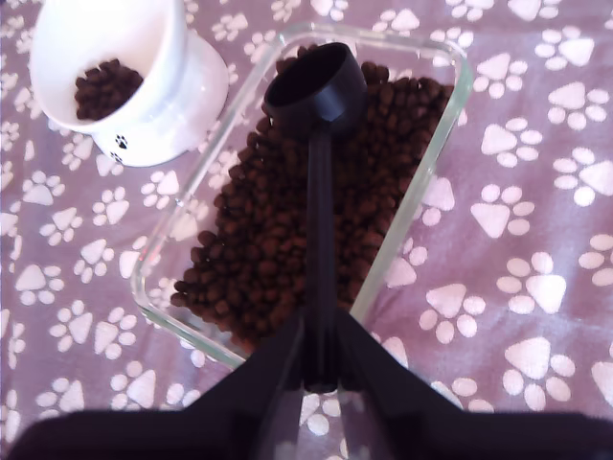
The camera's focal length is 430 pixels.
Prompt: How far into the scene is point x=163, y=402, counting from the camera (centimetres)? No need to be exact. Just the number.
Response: 25

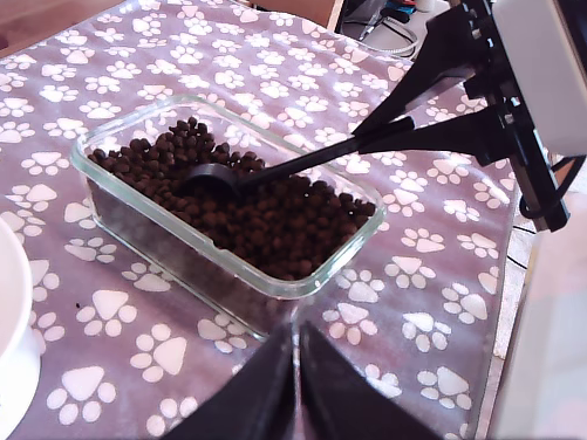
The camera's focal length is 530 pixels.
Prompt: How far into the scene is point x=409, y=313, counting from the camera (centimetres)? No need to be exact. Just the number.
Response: 35

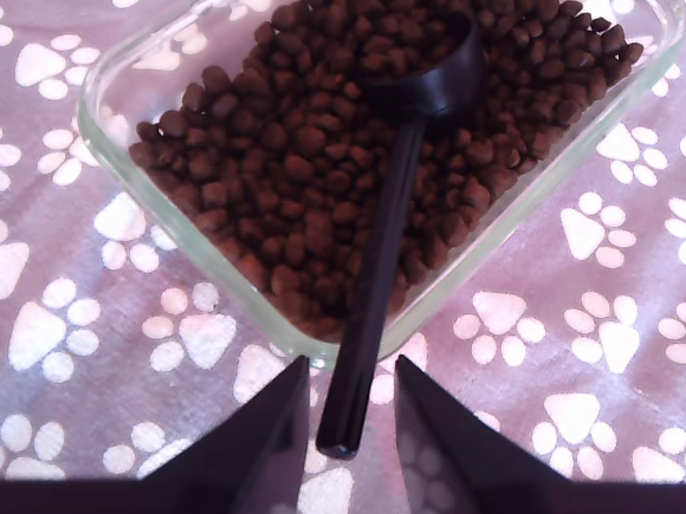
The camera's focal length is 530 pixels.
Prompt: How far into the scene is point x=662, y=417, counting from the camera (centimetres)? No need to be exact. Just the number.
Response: 20

